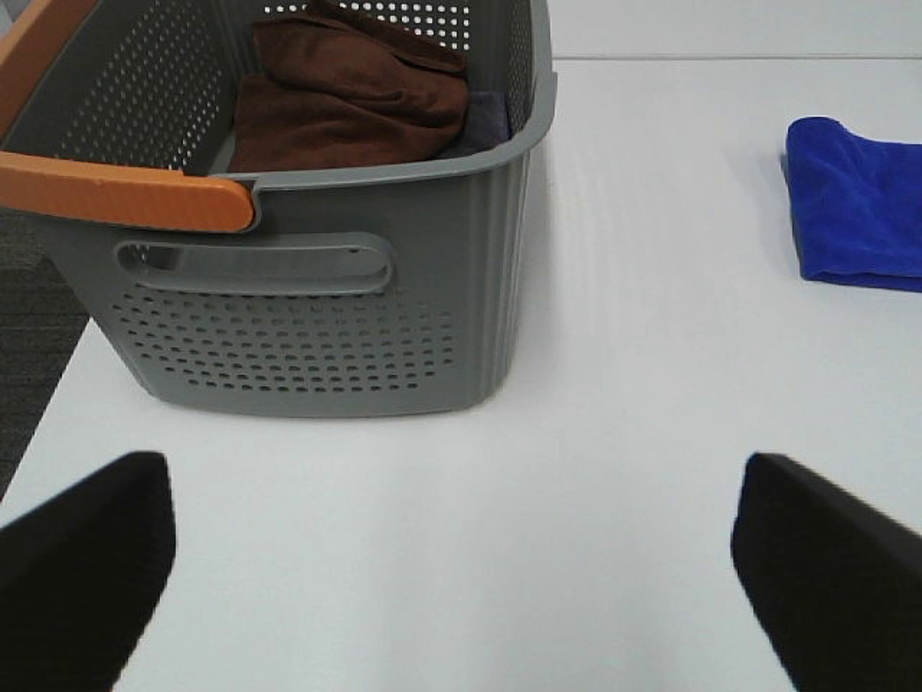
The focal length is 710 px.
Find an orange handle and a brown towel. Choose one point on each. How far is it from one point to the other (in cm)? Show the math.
Orange handle: pixel (121, 195), depth ≈ 27.2 cm
Brown towel: pixel (352, 94), depth ≈ 53.4 cm
Gap in the image plane ≈ 12.9 cm
Depth gap = 53.4 - 27.2 = 26.2 cm
Total distance = sqrt(gap in the image plane^2 + depth gap^2) = sqrt(12.9^2 + 26.2^2) = 29.2 cm
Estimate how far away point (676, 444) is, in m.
0.405
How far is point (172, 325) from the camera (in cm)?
35.3
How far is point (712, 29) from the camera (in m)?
0.699
